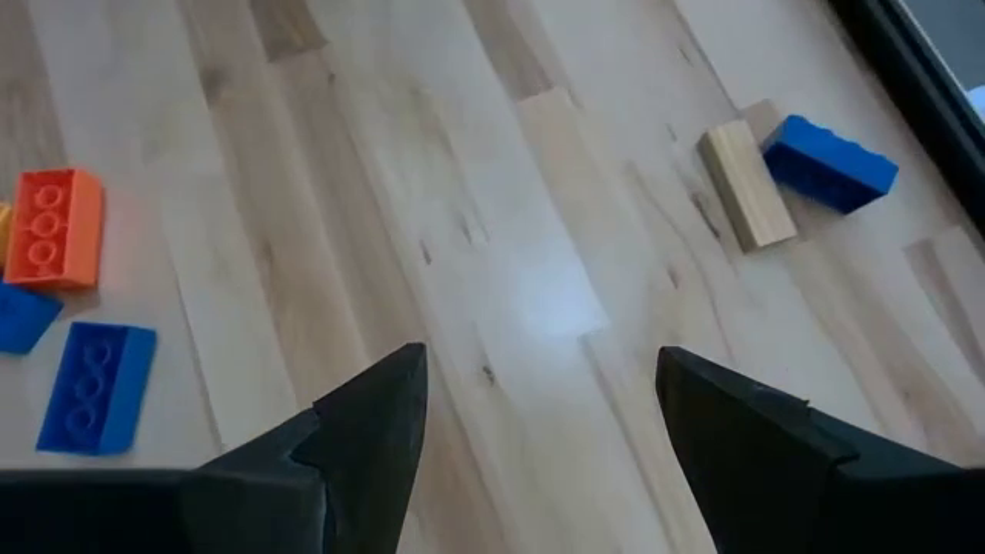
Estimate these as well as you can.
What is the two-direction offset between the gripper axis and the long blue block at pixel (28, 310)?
left by 10.3 in, down by 2.0 in

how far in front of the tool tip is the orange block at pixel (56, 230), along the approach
6.4 in

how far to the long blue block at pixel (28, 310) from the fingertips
11.9 in

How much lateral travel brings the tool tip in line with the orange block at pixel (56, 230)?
left by 9.9 in

